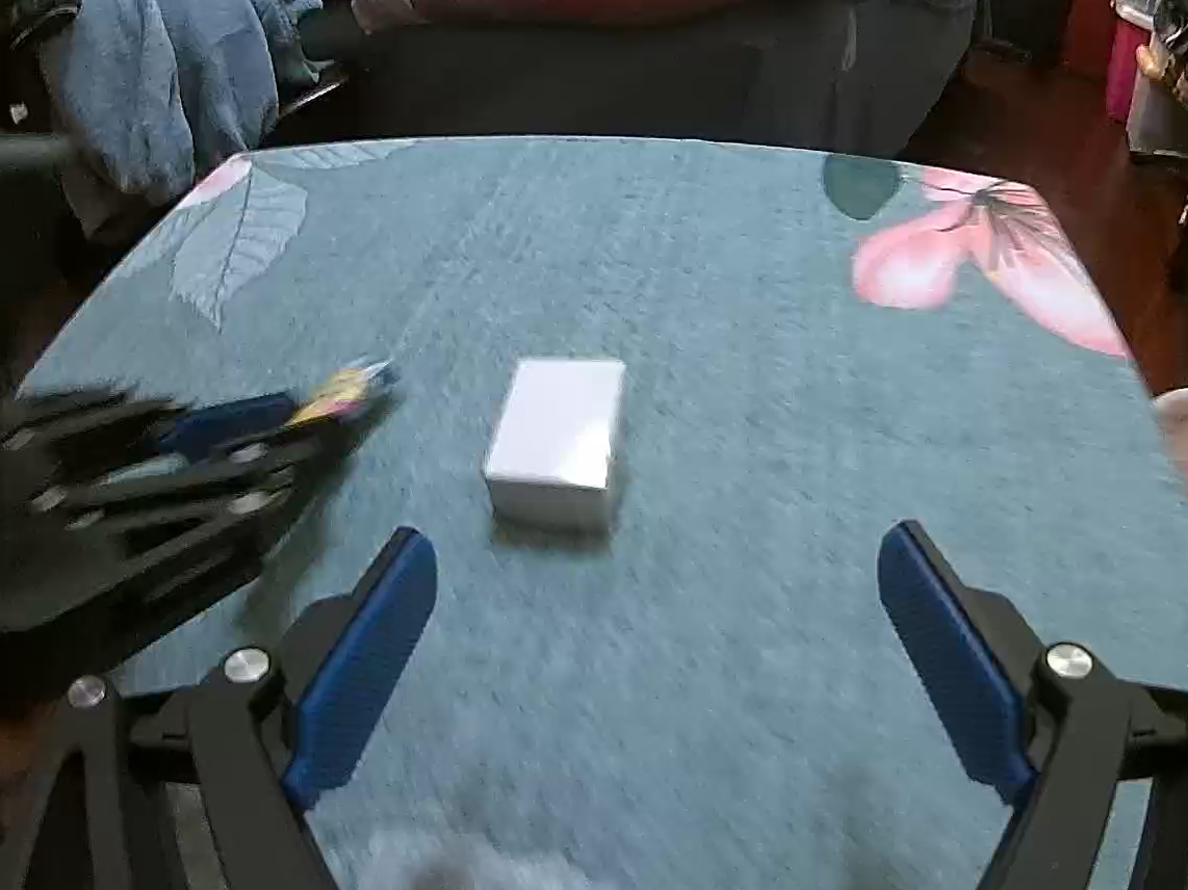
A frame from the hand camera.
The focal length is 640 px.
In camera coordinates, the white box at pixel x=557, y=430 has a depth of 187 mm.
Side to side, the width of the white box at pixel x=557, y=430 is about 37 mm.
